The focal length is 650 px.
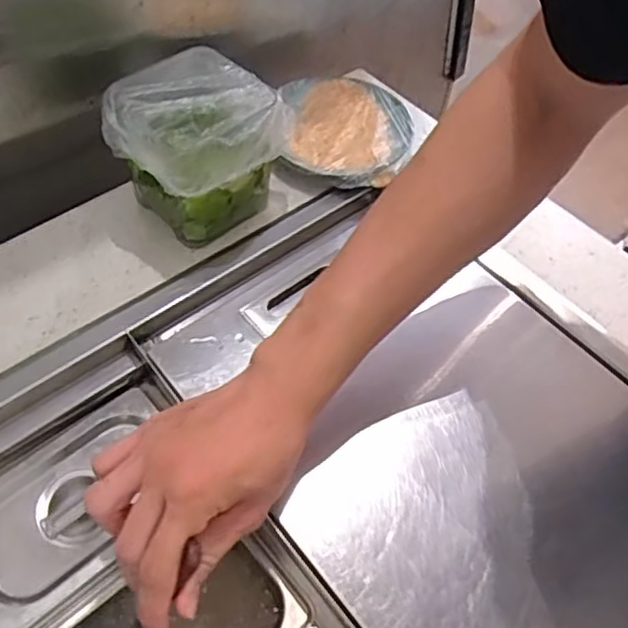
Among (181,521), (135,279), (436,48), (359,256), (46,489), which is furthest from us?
(436,48)

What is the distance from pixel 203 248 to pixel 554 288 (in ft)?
0.974

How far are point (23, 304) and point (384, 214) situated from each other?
0.969ft

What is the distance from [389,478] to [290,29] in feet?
1.671

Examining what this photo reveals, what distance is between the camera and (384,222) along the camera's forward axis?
0.407 metres

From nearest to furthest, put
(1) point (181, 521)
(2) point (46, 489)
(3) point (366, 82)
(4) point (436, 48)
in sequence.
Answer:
(1) point (181, 521) → (2) point (46, 489) → (3) point (366, 82) → (4) point (436, 48)

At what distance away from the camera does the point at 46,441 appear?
0.478 m

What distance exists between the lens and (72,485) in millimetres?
466

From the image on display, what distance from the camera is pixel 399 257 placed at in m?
0.397

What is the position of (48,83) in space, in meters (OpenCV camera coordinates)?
(-0.244, -0.212, 0.579)

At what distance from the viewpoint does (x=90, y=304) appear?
509 mm

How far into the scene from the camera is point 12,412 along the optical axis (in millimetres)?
464

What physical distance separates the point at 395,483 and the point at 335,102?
0.384 meters

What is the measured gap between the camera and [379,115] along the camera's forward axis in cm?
63.4

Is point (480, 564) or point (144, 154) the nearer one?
point (480, 564)

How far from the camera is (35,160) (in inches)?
24.57

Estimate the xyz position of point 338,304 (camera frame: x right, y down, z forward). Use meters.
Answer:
(0.015, -0.006, 0.400)

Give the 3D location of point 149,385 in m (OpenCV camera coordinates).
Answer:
(-0.132, 0.057, 0.514)

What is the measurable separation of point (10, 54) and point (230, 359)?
0.512 m

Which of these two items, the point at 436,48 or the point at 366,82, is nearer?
the point at 366,82

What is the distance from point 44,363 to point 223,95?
24.3 centimetres

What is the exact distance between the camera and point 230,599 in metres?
0.441

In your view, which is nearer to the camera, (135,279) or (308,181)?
(135,279)
